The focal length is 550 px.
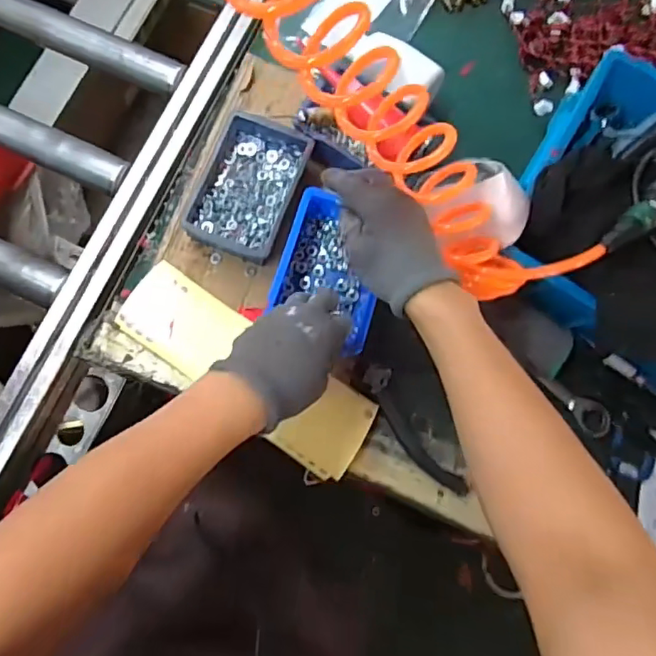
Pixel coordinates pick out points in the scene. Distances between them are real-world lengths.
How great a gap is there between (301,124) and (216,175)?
0.335ft

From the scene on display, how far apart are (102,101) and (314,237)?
905mm

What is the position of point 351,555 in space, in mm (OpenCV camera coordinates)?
(43, 508, 1329)

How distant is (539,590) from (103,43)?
27.34 inches

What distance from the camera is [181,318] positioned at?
0.547m

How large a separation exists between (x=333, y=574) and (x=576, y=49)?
1.136 metres

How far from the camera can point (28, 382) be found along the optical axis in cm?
53.2

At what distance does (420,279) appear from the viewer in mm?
421

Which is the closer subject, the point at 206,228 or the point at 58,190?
the point at 206,228

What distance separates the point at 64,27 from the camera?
602 mm

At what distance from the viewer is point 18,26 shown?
1.952 feet

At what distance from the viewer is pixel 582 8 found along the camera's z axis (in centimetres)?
68.4

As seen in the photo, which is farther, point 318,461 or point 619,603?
point 318,461

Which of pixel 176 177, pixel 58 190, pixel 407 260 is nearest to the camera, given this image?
pixel 407 260

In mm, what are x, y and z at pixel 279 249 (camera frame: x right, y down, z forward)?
(-49, -77, 523)

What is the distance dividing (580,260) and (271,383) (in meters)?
0.309

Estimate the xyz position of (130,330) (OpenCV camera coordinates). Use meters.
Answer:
(-0.201, 0.002, 0.535)

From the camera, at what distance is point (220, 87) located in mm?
594

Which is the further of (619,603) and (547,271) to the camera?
(547,271)

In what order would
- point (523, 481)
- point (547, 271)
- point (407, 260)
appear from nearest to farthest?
point (523, 481), point (407, 260), point (547, 271)

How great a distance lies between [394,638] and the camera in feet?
4.151

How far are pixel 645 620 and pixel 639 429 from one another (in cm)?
33.0

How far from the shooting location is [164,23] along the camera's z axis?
917 millimetres
